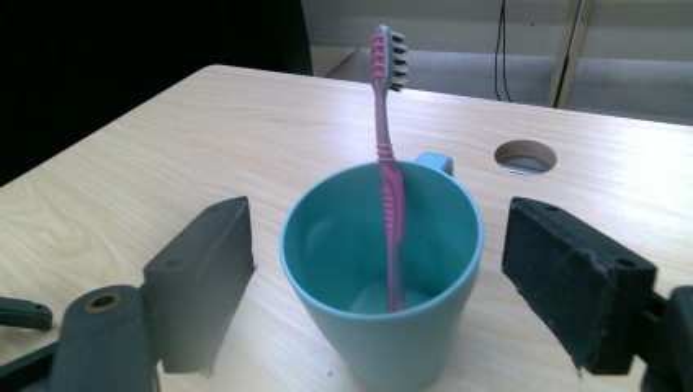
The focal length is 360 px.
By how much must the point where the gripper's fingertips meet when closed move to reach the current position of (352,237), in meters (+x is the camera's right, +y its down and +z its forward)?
(-0.005, 0.018, 0.094)

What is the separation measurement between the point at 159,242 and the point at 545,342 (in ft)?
1.006

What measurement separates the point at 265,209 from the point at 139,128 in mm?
300

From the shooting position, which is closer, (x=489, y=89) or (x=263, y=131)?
(x=263, y=131)

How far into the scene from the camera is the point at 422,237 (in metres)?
0.201

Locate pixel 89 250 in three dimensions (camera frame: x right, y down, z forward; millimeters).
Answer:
(-239, 52, 328)

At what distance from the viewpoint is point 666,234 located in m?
0.235

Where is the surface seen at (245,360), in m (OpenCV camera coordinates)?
(-0.063, 0.104, 0.224)

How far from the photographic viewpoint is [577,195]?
0.272m

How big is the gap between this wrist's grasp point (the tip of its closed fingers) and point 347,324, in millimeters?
43

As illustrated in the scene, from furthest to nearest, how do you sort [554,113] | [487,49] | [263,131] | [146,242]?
[487,49]
[263,131]
[554,113]
[146,242]

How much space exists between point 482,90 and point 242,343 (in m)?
1.548

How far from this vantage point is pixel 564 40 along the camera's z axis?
1192mm

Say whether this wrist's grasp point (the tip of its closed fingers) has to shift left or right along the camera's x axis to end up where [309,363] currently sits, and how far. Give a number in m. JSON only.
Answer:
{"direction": "left", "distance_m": 0.031}

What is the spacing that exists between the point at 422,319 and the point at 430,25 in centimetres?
147.9

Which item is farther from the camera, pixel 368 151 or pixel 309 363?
pixel 368 151

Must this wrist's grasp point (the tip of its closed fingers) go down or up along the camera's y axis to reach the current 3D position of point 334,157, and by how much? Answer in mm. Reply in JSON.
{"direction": "up", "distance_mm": 45}

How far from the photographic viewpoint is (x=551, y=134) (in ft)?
1.077

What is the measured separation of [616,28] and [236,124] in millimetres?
1272

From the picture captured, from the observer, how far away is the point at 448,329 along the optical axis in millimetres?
144

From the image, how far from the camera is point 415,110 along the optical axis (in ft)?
1.310

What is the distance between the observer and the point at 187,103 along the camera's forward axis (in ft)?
1.744

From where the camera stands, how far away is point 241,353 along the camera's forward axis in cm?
22.8

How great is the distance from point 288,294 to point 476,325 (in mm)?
127

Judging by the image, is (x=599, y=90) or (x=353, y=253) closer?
(x=353, y=253)

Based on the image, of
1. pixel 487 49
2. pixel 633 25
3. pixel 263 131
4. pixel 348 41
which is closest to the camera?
pixel 263 131

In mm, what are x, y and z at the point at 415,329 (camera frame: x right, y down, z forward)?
(25, 48, 128)
